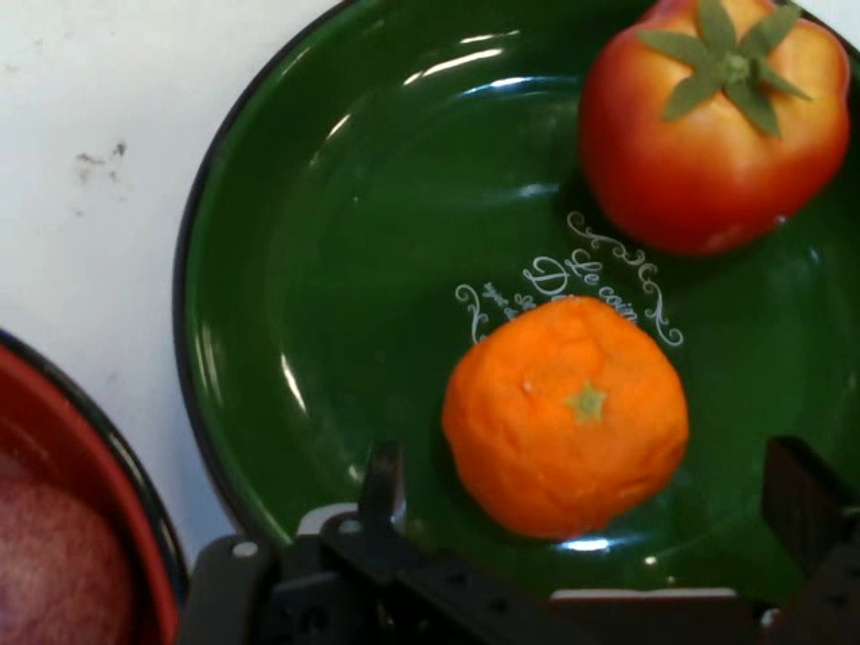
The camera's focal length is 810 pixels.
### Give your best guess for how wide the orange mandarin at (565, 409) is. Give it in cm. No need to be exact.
approx. 6 cm

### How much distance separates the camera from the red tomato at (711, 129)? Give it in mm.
approx. 208 mm

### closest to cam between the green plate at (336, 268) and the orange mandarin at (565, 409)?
the orange mandarin

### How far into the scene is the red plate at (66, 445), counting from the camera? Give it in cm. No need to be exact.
approx. 22 cm

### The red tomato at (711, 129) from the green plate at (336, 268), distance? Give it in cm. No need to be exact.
approx. 12 cm

